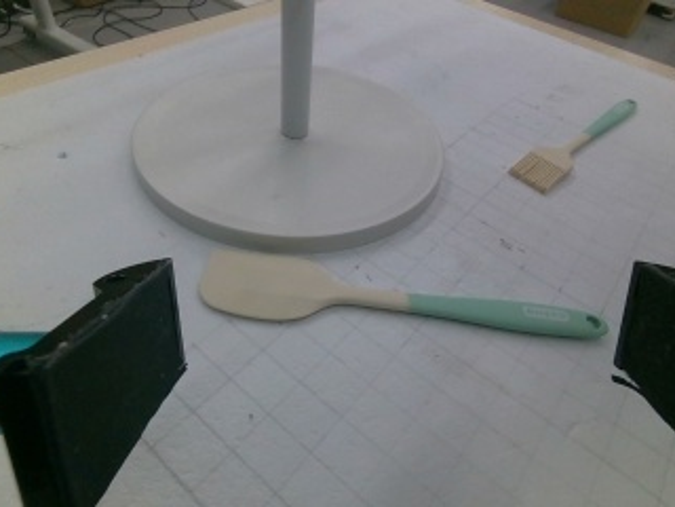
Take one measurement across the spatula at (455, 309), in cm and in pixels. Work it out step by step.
Physical size: about 20.7 cm
Opposite edges: (201, 279), (606, 327)
Size in pixels = sqrt((606 - 201)^2 + (327 - 279)^2) = 408 px
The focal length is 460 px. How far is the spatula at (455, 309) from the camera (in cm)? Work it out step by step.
Depth = focal length * physical size / size in pixels = 460 * 20.7 / 408 = 23.3 cm
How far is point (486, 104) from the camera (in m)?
0.40
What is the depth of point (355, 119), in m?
0.34
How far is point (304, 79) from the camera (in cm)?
28.3
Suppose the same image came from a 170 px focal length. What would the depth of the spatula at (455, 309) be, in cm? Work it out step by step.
Depth = focal length * physical size / size in pixels = 170 * 20.7 / 408 = 8.6 cm
